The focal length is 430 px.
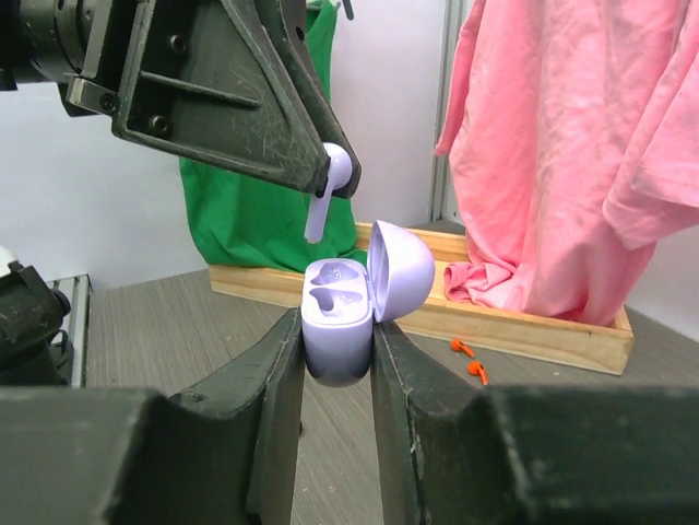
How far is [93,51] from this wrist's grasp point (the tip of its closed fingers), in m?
0.131

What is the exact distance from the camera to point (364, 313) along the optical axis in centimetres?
11.8

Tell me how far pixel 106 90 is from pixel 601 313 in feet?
1.714

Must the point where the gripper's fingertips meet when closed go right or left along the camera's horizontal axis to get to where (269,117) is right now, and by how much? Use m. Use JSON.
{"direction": "left", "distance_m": 0.022}

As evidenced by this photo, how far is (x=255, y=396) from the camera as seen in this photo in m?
0.075

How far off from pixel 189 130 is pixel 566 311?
0.487 m

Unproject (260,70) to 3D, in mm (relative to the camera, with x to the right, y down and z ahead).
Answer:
(-28, -65, 141)

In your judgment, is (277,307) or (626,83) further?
(277,307)

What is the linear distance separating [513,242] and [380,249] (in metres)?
0.584

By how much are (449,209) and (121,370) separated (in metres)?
0.736

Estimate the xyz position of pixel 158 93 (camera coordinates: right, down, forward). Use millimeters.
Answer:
(-67, -63, 155)

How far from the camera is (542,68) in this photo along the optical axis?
1.617 ft

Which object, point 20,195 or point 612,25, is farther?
point 20,195

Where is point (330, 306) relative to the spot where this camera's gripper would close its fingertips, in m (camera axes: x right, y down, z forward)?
(-0.002, -0.006, -0.023)

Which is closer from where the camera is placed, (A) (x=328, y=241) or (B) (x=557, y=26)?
(B) (x=557, y=26)

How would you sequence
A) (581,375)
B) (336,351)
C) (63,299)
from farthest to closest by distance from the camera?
(581,375) > (63,299) > (336,351)

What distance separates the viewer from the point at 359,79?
31.25 inches

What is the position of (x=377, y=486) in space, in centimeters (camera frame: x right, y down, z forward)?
(2.9, 18.8, 36.7)

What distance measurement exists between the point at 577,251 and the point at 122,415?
49.4 cm

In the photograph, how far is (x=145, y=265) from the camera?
0.752m

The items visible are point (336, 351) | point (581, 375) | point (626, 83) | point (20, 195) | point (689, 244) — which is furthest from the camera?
point (20, 195)

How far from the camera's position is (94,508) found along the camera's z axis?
3.1 cm

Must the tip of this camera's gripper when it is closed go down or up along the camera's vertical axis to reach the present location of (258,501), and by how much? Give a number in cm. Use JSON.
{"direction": "down", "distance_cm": 2.1}

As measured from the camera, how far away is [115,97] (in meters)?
0.157

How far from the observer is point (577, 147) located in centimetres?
44.2

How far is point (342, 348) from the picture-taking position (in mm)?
117

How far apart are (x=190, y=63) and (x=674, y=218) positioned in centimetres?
40.2
